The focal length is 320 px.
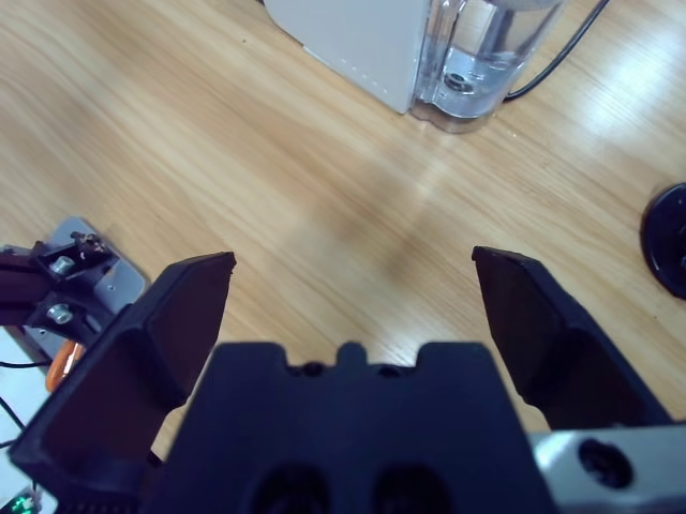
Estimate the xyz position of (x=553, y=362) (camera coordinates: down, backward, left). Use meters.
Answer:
(0.023, -0.081, -0.052)

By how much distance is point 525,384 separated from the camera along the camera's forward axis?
0.297 feet

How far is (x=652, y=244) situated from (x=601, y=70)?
0.17 meters

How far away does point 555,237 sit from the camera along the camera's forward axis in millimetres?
281

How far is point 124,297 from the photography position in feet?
0.94

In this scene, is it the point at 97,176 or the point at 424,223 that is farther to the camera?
the point at 97,176

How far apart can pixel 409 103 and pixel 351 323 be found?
8.04 inches

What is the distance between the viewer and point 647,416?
0.190 ft

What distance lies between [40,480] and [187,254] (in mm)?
271

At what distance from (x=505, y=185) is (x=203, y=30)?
34.6cm

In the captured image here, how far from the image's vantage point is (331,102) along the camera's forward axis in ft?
1.02

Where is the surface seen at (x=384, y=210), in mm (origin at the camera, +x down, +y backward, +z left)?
(-57, -293, -30)

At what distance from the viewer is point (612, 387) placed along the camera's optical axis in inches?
2.62

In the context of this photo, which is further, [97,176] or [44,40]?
[44,40]

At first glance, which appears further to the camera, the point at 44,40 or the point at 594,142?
the point at 44,40

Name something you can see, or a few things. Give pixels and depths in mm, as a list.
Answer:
- black capsule stand (671,237): 265 mm
- white coffee machine (363,39): 250 mm

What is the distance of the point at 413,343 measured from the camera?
27.6 centimetres

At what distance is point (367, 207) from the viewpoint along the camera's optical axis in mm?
294
